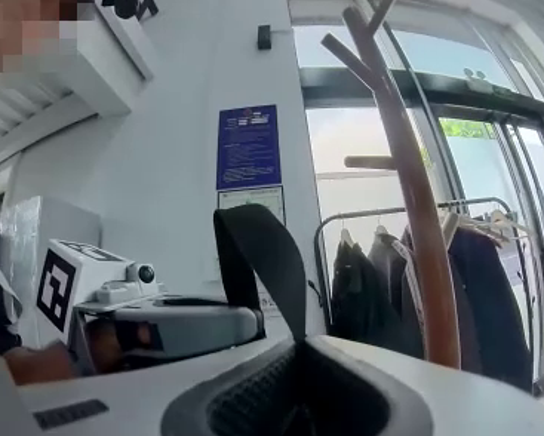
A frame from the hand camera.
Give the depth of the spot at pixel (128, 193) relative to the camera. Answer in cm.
Estimated at 110 cm.
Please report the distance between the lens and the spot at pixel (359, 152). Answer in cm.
The depth is 138 cm.
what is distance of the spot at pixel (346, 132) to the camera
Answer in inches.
Approximately 56 in.
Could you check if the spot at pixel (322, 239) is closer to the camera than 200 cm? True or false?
True.
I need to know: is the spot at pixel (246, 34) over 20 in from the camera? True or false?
True.
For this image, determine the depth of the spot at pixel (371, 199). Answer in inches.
Estimated at 50 in.
